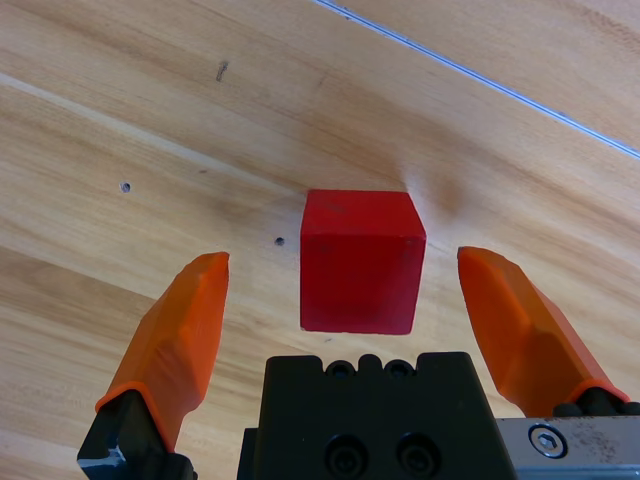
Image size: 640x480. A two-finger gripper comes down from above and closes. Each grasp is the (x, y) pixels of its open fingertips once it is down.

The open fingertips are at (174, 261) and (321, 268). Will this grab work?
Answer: No

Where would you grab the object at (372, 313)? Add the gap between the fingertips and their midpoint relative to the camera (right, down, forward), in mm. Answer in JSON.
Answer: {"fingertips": [[278, 243], [433, 247]], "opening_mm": 62, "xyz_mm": [15, 1, 157]}

